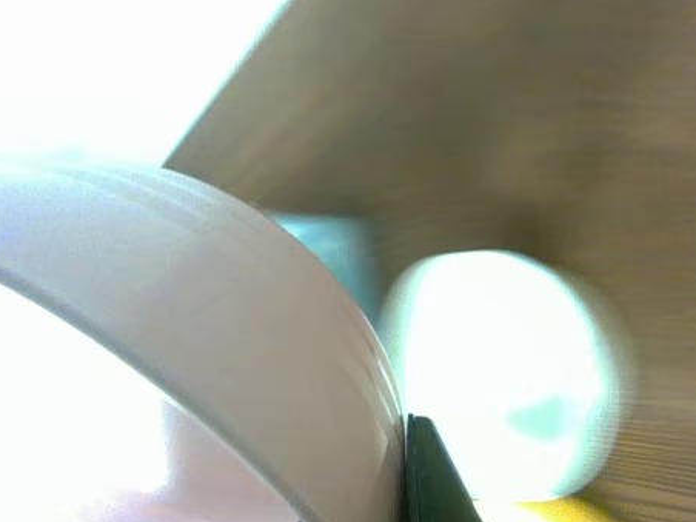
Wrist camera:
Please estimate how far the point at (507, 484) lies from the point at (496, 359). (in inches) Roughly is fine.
It comes to 3 inches.

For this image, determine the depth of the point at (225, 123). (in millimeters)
It's about 582 millimeters away.

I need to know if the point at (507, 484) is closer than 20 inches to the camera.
Yes.

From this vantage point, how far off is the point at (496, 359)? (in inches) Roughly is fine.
About 11 inches.

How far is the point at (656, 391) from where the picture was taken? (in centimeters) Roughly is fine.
Close to 22 centimeters.

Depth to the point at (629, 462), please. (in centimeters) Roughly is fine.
Around 23 centimeters.

